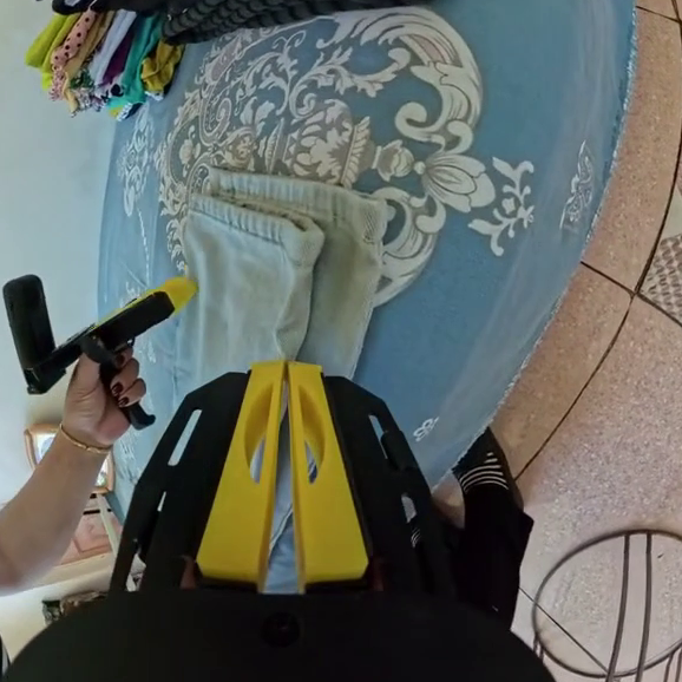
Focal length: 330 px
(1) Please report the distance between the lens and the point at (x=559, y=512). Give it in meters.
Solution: It's about 0.761 m away.
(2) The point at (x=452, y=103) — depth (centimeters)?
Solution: I'd estimate 19.5 cm.
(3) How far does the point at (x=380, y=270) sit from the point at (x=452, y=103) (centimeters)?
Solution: 13.2 cm or so.
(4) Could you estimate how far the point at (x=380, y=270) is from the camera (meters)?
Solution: Looks like 0.233 m.
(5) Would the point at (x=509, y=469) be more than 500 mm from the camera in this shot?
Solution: yes
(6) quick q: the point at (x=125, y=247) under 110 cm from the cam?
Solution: yes
